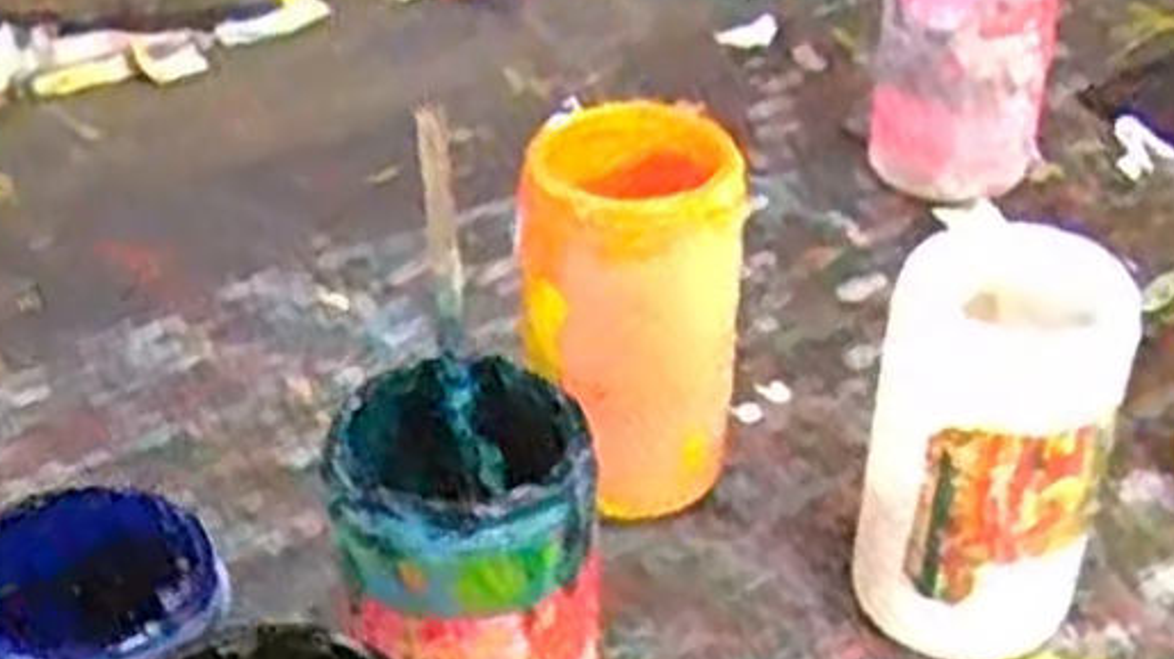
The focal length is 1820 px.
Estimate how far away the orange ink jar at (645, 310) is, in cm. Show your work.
Opposite edges: (639, 98), (620, 522)
Real size ≈ 19.0 cm
Size in pixels = √((639 - 620)² + (522 - 98)²) = 424 px
Depth = focal length · real size / size in pixels = 1820 · 19.0 / 424 = 81.6 cm
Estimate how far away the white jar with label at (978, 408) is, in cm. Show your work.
Opposite edges: (1040, 224), (930, 658)
Real size ≈ 18.6 cm
Size in pixels = √((1040 - 930)² + (658 - 224)²) = 448 px
Depth = focal length · real size / size in pixels = 1820 · 18.6 / 448 = 75.6 cm
